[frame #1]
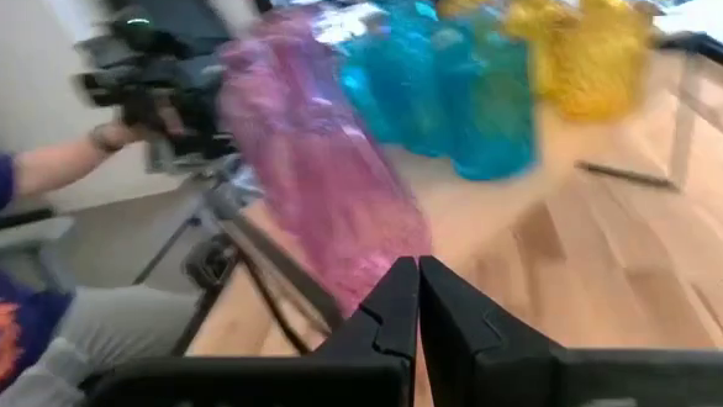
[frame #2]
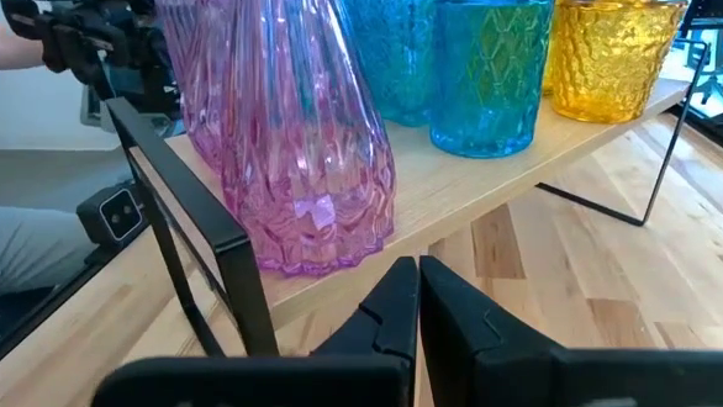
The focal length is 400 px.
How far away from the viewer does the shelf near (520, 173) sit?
0.207m
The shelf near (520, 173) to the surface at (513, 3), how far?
0.084m
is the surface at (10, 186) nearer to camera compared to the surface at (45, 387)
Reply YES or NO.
NO
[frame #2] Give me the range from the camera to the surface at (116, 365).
0.302m
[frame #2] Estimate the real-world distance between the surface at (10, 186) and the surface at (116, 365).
3.354m
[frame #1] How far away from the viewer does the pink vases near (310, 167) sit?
0.206m
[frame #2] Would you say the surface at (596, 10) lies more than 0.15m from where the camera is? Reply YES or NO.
YES
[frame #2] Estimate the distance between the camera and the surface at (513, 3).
0.192m
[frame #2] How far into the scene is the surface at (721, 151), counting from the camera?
0.530m
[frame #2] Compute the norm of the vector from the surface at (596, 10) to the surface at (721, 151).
0.463m
